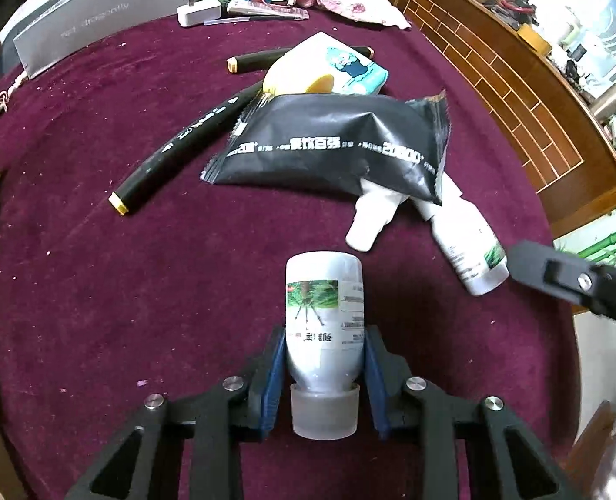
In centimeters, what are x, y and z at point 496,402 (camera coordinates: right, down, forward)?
(5.6, 4.5, 5.5)

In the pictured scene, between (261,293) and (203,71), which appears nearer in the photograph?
(261,293)

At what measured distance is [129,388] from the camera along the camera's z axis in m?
0.102

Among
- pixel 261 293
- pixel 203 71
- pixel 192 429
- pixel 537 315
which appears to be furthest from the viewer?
pixel 203 71

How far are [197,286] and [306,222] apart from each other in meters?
0.068

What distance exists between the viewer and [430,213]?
0.469ft

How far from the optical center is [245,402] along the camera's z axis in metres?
0.070

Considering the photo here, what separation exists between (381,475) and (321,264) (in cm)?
12.5

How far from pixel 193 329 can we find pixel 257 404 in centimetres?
6.6

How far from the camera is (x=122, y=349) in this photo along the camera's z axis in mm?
108

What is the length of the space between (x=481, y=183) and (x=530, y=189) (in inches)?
3.46

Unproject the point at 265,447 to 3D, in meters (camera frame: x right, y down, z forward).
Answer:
(-0.023, 0.097, 0.105)

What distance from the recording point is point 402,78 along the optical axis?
0.724 feet

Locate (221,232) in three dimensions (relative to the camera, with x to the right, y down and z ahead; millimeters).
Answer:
(-47, -10, 138)

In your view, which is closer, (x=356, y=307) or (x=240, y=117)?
(x=356, y=307)

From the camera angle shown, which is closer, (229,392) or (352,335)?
(229,392)

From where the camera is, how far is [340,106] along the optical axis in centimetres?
11.4

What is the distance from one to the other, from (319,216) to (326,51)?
0.470ft

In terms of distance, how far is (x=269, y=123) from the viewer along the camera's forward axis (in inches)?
4.95

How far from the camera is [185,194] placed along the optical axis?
14.2 centimetres

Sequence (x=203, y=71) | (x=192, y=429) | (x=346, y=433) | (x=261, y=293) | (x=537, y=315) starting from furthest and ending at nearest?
(x=203, y=71)
(x=537, y=315)
(x=261, y=293)
(x=346, y=433)
(x=192, y=429)

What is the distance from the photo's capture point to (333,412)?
8.8 centimetres

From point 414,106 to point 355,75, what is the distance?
0.089 metres
